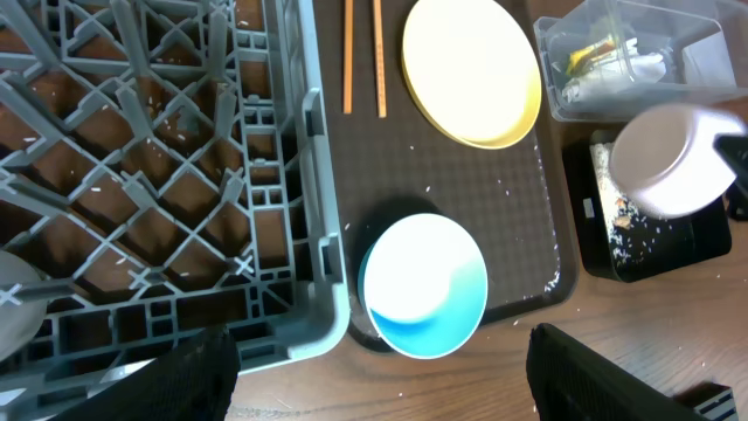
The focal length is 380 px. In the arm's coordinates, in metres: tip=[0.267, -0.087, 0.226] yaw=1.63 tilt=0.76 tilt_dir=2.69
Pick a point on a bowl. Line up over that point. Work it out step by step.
Bowl: at (422, 273)
Where the gripper would land: (254, 302)
Offset right in the picture ≈ 0.154 m
Offset up in the picture ≈ 0.025 m
Picture right, in the arm's axes = (cos(yaw), sin(yaw)) = (cos(1.63), sin(1.63)) = (-0.059, 0.998)
Picture up, in the arm's axes = (-sin(yaw), cos(yaw)) = (-0.998, -0.059)
Move = offset right × picture right + offset up × picture up = 0.154 × (-0.059, 0.998) + 0.025 × (-0.998, -0.059) = (-0.034, 0.152) m
Target = tip + move = (0.267, -0.087) + (-0.034, 0.152) = (0.233, 0.065) m
Distance to move = √((-0.034)² + 0.152²) = 0.156 m
Lined up already (within 0.02 m)? 0.156 ≥ 0.02, so no
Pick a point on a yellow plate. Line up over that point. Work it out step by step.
Yellow plate: at (471, 70)
Where the gripper would land: (254, 302)
Offset right in the picture ≈ 0.219 m
Offset up in the picture ≈ 0.251 m
Picture right, in the arm's axes = (cos(yaw), sin(yaw)) = (cos(1.63), sin(1.63)) = (-0.059, 0.998)
Picture up, in the arm's axes = (-sin(yaw), cos(yaw)) = (-0.998, -0.059)
Move = offset right × picture right + offset up × picture up = 0.219 × (-0.059, 0.998) + 0.251 × (-0.998, -0.059) = (-0.263, 0.204) m
Target = tip + move = (0.267, -0.087) + (-0.263, 0.204) = (0.004, 0.117) m
Distance to move = √((-0.263)² + 0.204²) = 0.333 m
Lined up already (within 0.02 m)? 0.333 ≥ 0.02, so no
